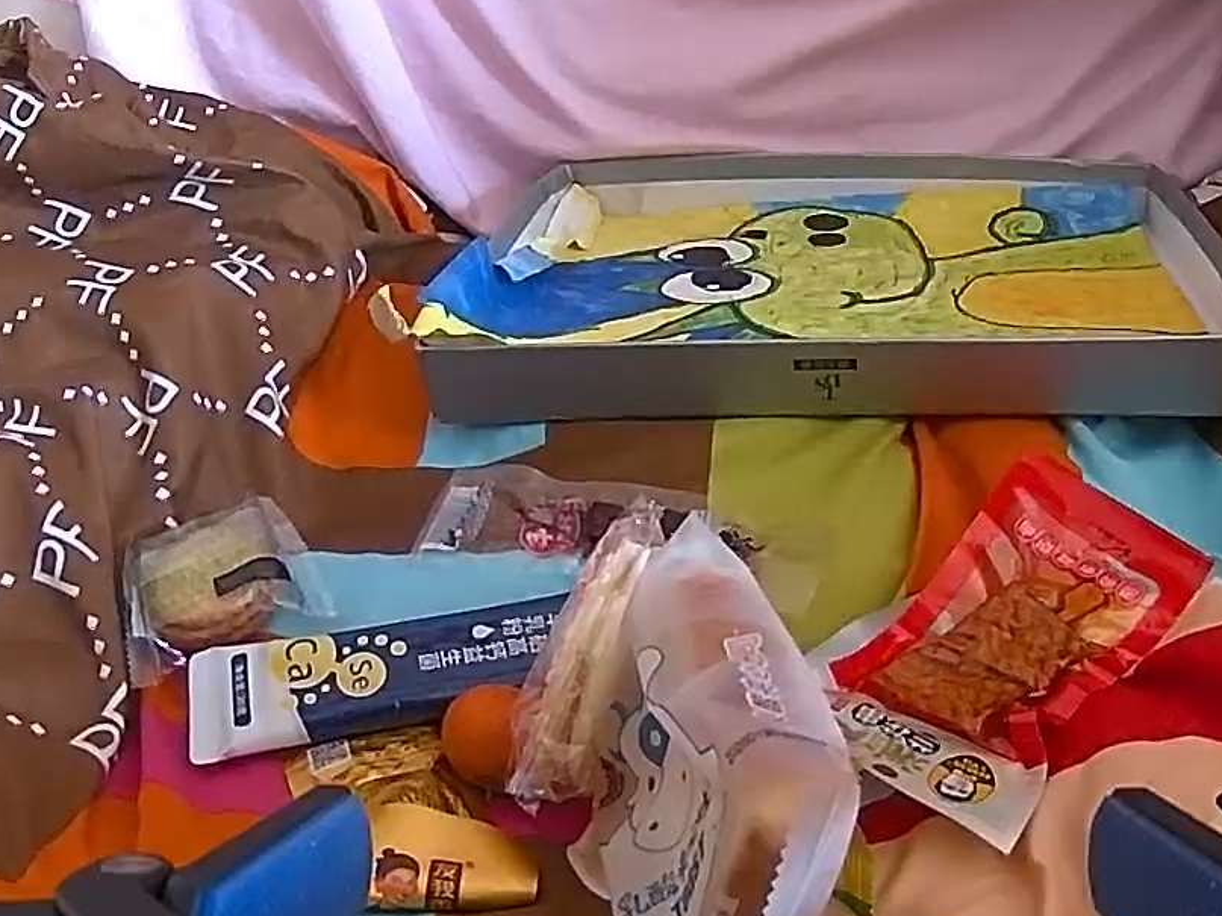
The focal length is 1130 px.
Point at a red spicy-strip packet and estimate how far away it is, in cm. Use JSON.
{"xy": [1024, 612], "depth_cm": 35.8}
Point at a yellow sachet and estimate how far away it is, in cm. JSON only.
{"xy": [418, 839], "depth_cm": 28.4}
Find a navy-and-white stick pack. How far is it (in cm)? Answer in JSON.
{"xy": [358, 680], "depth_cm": 34.6}
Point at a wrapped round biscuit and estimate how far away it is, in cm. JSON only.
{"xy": [209, 589], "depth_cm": 35.8}
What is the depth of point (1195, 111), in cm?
61.7
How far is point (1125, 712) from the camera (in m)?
0.326
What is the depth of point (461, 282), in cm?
50.0
